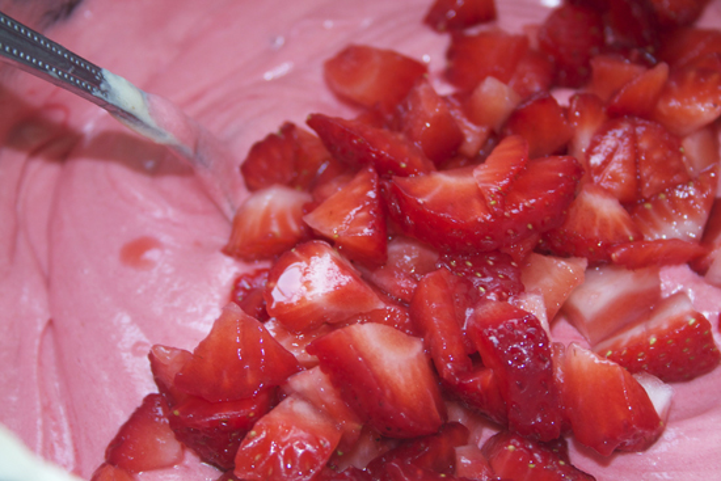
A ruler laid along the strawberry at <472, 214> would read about 34 mm.
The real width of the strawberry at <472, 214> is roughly 16 mm.
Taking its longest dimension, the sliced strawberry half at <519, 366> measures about 26 mm.
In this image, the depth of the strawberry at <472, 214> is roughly 148 mm.
